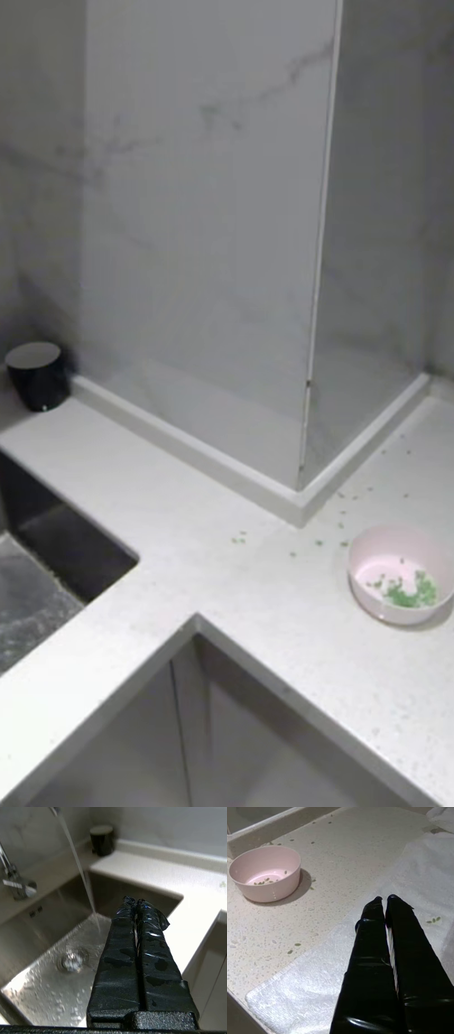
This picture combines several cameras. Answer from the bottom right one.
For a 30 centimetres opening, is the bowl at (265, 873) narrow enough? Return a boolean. true
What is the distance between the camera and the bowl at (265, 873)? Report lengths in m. Depth: 0.536 metres.
